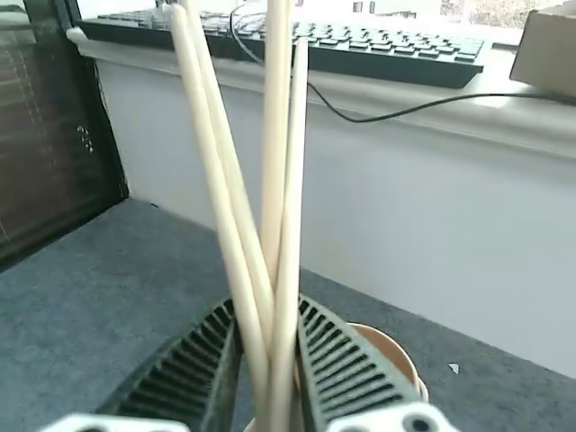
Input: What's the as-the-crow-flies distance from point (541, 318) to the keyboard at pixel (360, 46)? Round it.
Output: roughly 33cm
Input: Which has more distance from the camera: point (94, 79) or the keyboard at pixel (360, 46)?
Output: point (94, 79)
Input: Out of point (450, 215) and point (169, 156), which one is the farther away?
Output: point (169, 156)
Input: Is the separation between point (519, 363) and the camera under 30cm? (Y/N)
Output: N
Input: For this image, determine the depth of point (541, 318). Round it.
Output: roughly 42cm
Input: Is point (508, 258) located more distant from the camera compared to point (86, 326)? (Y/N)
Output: N
